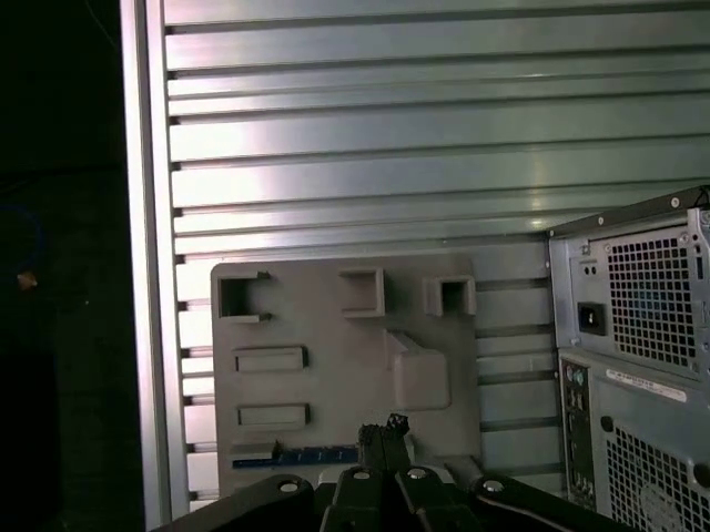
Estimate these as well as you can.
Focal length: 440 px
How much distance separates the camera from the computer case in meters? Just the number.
0.283
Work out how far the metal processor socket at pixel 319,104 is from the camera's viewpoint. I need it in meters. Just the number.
metal processor socket not visible
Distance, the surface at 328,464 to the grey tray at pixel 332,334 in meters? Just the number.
0.102
